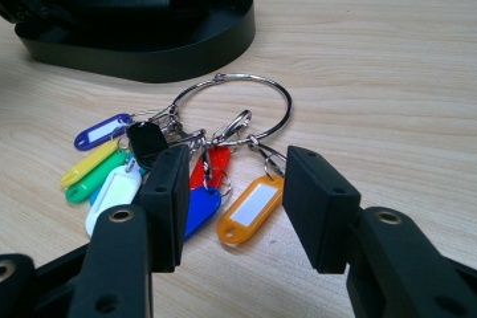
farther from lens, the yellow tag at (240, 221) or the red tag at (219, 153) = red tag
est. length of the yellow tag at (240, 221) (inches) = 1.9
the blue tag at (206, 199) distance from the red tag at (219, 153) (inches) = 1.4
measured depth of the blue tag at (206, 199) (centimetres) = 15.5
